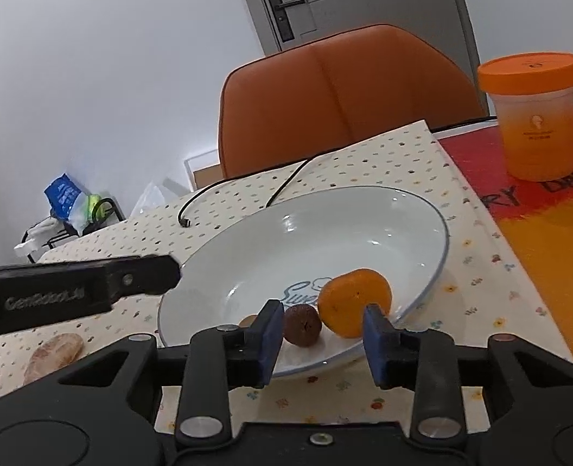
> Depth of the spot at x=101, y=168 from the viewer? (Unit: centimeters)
197.6 cm
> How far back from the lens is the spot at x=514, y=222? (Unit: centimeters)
29.3 cm
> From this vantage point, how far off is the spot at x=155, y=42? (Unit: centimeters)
165.2 cm
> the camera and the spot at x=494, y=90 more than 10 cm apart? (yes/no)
Yes
